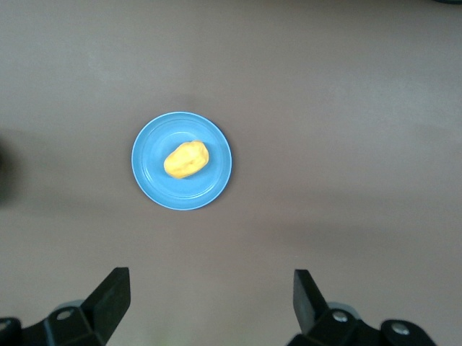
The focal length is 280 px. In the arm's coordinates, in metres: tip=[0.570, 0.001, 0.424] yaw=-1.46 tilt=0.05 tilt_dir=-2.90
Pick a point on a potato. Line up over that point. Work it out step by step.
Potato: pixel (186, 159)
Spot straight below the gripper: (224, 169)
Gap right in the picture ≈ -0.068 m
Gap up in the picture ≈ 0.027 m
Picture right, in the arm's axes = (cos(yaw), sin(yaw)) = (cos(-1.46), sin(-1.46)) = (0.111, -0.994)
Picture up, in the arm's axes = (-sin(yaw), cos(yaw)) = (0.994, 0.111)
Move = gap right × picture right + gap up × picture up = -0.068 × (0.111, -0.994) + 0.027 × (0.994, 0.111) = (0.019, 0.071) m
New position = tip + move = (0.570, 0.001) + (0.019, 0.071) = (0.589, 0.072) m
Length of the move = √(0.019² + 0.071²) = 0.073 m
Lined up already (within 0.02 m)? 0.073 ≥ 0.02, so no
